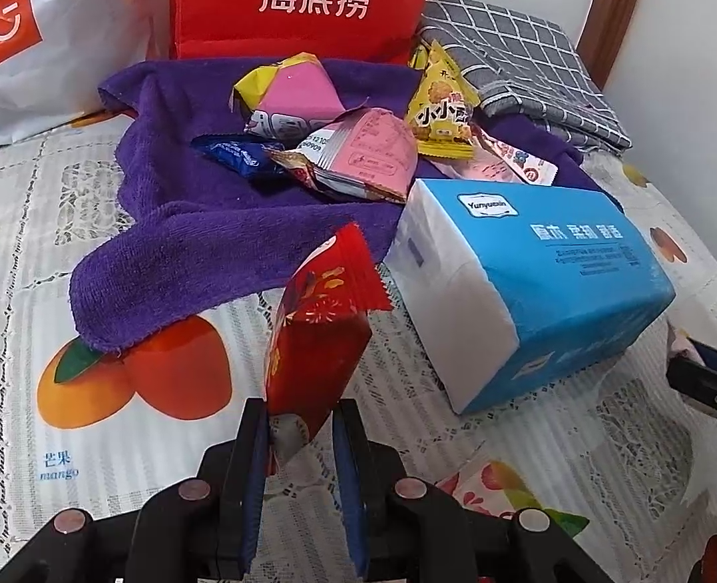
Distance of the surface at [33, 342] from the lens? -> 5.3 in
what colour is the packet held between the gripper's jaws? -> mostly red
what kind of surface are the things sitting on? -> they're on a surface covered with a pale, lacy-patterned cloth printed with fruit.
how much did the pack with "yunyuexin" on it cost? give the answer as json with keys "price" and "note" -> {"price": null, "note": "can't tell the price from the photo"}
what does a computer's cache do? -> it keeps recently or often used data close at hand so it can be reached faster.
